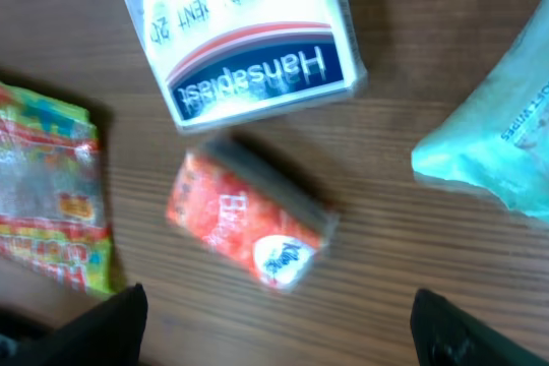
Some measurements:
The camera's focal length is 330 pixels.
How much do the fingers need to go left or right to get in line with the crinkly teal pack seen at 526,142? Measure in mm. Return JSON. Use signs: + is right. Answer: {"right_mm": 69}
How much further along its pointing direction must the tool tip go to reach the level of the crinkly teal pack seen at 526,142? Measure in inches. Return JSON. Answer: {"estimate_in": 0.6}
